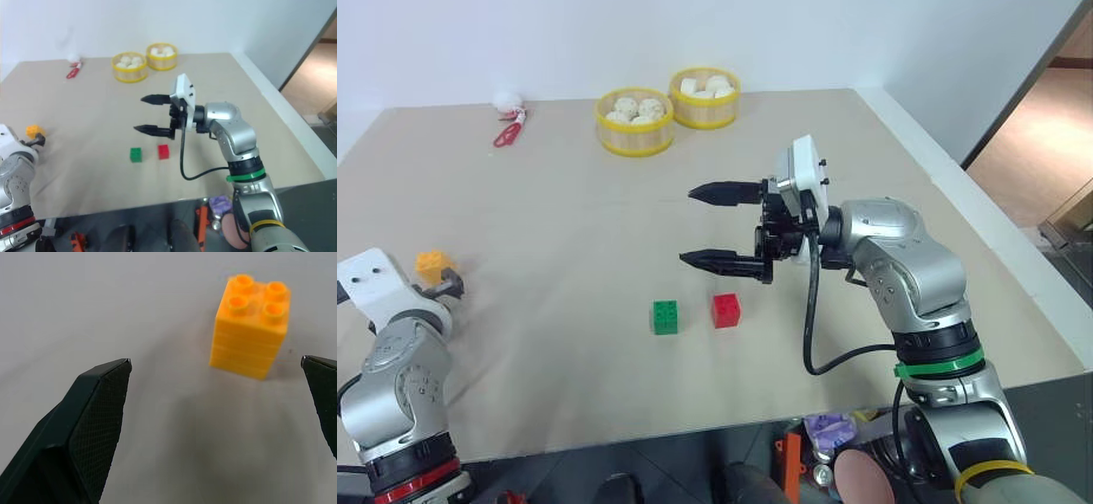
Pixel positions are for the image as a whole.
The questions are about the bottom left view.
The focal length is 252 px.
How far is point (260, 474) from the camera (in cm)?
10.7
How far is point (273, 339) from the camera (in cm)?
11.6
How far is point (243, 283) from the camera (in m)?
0.132
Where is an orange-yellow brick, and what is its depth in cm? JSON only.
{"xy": [251, 324], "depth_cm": 11.4}
